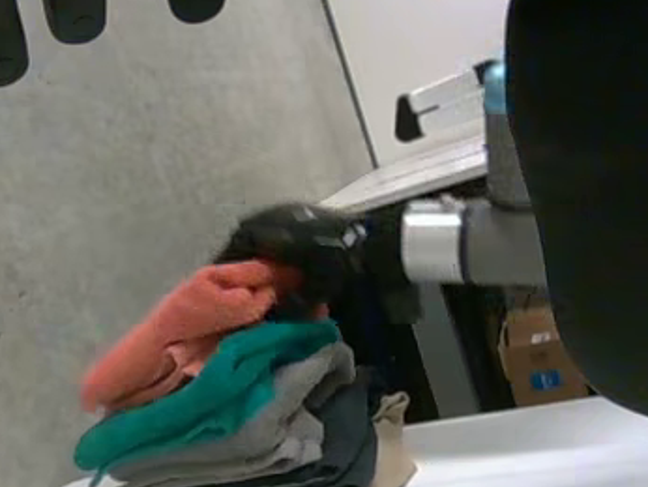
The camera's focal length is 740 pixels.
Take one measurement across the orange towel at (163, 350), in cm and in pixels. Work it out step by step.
Real size: about 20.3 cm
Edges: (92, 410), (267, 263)
Size in the image = sqrt((267 - 92)^2 + (410 - 263)^2) = 229 px
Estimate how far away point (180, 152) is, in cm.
143.8
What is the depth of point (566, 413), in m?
0.645
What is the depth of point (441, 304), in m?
1.671
